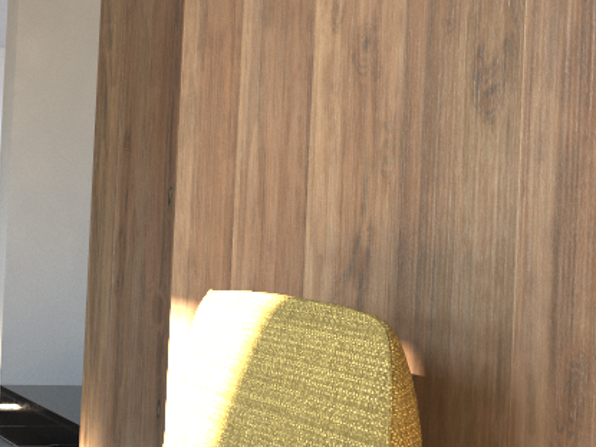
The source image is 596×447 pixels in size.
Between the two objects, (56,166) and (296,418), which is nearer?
(296,418)

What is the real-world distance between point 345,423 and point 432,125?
0.54 metres

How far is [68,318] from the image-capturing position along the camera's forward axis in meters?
7.59

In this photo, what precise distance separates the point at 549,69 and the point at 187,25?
123 cm

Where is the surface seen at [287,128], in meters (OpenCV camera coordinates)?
(-0.02, -0.18, 2.44)

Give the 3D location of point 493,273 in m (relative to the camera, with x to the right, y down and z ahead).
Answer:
(0.28, 0.07, 1.90)

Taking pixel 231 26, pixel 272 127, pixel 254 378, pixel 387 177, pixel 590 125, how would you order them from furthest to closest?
pixel 231 26 > pixel 272 127 > pixel 387 177 > pixel 254 378 > pixel 590 125

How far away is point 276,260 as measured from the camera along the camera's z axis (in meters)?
2.46

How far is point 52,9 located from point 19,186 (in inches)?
42.7

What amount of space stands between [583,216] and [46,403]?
18.0 feet

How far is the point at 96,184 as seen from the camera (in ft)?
18.3

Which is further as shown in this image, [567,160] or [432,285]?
[432,285]

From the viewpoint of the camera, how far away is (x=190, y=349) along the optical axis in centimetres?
217

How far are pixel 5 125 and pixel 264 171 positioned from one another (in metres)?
5.36

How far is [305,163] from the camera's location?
2.38m

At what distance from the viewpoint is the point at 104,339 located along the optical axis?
5.43 meters

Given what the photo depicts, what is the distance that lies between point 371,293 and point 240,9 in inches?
30.1

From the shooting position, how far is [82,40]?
759 cm

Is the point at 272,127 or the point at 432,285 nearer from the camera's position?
the point at 432,285

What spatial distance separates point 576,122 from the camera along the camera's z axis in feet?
5.77

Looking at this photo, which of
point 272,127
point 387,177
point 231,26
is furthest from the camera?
point 231,26

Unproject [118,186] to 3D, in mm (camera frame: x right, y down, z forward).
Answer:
(-761, -158, 5362)

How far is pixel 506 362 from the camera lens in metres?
1.87
